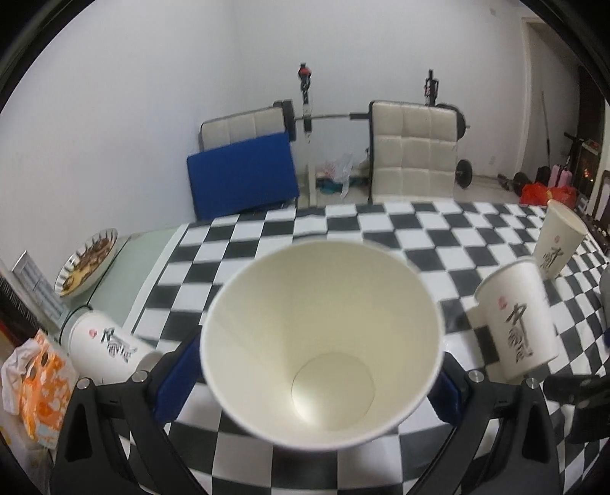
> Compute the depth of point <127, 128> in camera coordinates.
around 45.7 cm
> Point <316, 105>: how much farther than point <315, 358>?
around 146.7 cm
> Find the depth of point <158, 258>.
around 33.1 cm
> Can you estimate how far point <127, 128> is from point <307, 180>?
around 168.0 cm
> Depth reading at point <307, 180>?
around 201.7 cm
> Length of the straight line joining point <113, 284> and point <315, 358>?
around 36.5 cm
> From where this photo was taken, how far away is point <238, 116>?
around 89.4 cm
